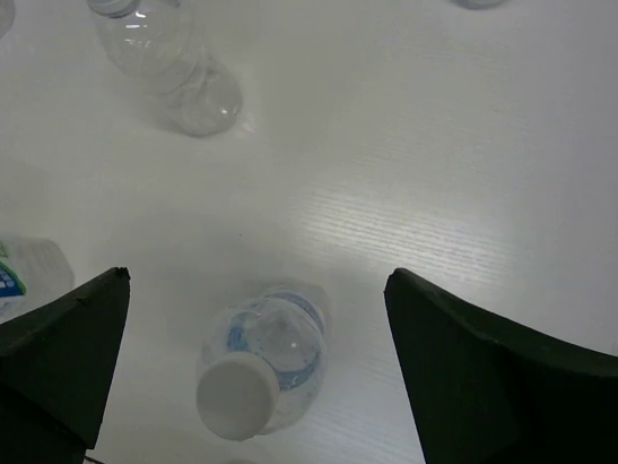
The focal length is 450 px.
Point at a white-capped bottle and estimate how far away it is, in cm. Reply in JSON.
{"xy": [149, 27], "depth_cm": 25.1}
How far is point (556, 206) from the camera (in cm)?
35.6
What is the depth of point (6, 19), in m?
0.467
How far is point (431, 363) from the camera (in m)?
0.109
